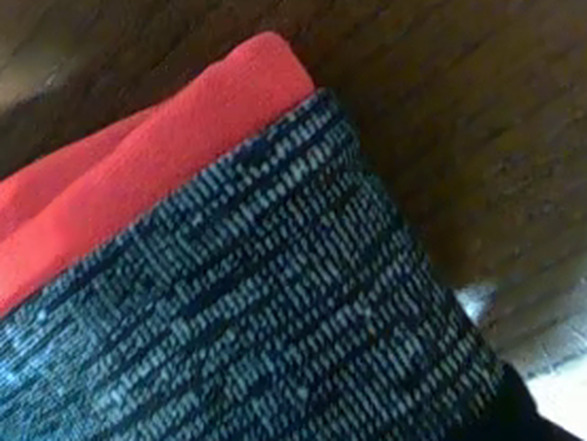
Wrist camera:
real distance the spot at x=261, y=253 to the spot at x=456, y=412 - 0.028 meters.
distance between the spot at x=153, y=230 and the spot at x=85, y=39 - 0.030 meters.
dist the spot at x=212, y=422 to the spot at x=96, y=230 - 0.026 meters.
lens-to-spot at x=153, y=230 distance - 0.078 meters.
